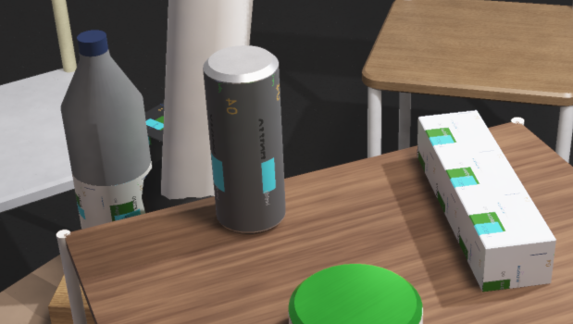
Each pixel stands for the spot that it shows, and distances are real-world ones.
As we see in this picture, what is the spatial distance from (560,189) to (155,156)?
1.752 feet

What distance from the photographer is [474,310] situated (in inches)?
28.39

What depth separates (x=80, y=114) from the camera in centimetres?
111.4

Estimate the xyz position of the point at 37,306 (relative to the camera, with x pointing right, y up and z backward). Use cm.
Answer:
(-28.6, -16.6, -122.8)

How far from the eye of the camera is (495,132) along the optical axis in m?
0.92

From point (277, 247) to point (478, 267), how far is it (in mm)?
147

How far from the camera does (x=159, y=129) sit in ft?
4.04

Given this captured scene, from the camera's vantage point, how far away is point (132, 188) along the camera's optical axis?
1.17 m

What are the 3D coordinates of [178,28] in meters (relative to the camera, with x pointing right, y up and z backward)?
(-0.090, 0.112, -0.899)

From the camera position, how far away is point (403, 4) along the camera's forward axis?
2453 mm

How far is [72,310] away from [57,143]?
118.1 cm

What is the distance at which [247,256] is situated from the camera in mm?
781

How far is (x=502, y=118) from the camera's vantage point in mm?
2909
